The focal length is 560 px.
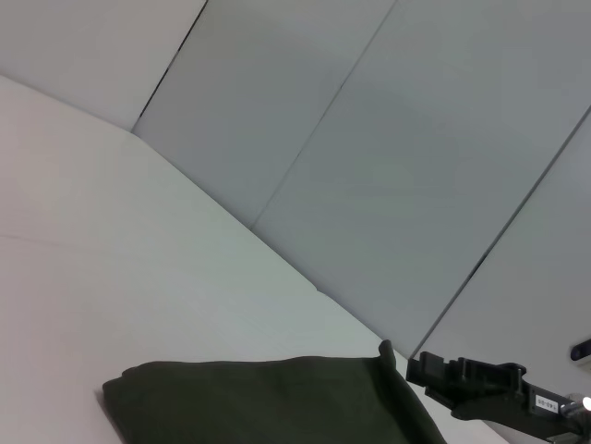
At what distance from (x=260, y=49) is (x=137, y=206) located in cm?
49.4

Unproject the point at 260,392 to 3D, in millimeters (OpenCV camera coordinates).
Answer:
(-23, 136, 460)

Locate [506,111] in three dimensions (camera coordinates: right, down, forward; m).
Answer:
(0.331, -0.175, 0.866)

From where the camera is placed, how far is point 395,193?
3.068 feet

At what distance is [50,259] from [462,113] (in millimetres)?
672

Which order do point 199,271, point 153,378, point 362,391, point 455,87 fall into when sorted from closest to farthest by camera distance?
point 153,378
point 362,391
point 199,271
point 455,87

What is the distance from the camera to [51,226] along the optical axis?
0.530m

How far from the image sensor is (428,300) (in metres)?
0.885

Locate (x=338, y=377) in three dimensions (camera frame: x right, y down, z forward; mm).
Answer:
(47, 146, 544)

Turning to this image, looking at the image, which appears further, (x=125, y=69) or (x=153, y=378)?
(x=125, y=69)

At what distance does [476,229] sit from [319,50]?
1.444 feet

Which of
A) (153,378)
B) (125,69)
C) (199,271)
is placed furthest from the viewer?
(125,69)

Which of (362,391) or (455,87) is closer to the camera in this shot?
(362,391)

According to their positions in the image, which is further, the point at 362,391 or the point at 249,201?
the point at 249,201

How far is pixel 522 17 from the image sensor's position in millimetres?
871

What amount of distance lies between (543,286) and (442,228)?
16.6 cm

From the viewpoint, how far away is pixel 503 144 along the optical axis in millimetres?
862

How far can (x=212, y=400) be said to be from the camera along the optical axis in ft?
1.339

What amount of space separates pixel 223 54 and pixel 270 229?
38.3 centimetres

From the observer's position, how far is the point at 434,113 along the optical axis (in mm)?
921

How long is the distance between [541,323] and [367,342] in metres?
0.245

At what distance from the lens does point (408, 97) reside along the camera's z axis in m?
0.946

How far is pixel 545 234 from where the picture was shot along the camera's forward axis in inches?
32.21
